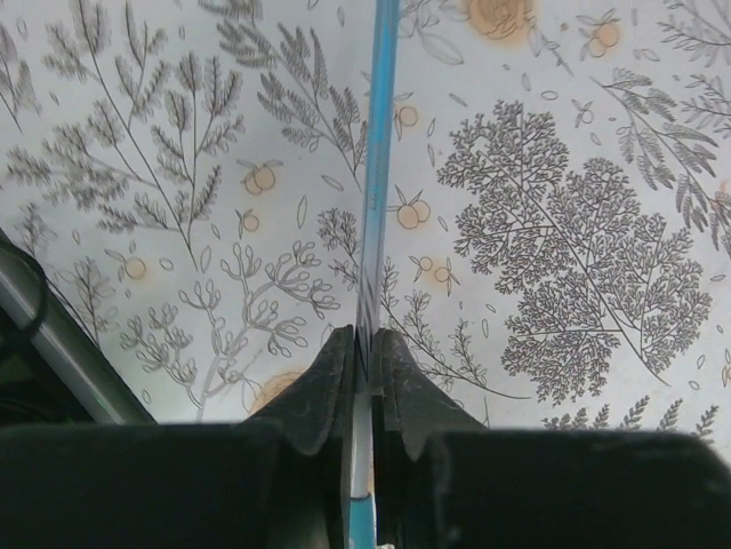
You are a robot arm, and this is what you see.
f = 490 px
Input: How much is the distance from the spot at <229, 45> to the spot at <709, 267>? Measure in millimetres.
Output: roughly 244 millimetres
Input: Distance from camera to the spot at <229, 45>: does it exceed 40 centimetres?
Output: no
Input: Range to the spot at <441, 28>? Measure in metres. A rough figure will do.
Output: 0.21 metres from the camera.
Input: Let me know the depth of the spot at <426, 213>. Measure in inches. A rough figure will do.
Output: 9 inches from the camera.
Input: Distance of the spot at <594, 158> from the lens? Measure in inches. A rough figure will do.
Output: 9 inches from the camera.
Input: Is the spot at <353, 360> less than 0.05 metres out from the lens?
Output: no
